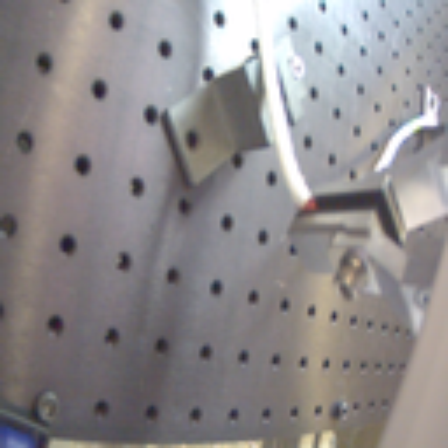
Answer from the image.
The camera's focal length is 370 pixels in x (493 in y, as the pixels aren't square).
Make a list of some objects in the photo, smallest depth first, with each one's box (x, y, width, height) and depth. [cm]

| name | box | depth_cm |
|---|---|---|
| metal screw | [35, 392, 25, 32] | 13.2 |
| metal screw | [0, 214, 18, 24] | 13.8 |
| metal screw | [287, 56, 17, 24] | 19.8 |
| metal screw | [332, 402, 18, 18] | 24.5 |

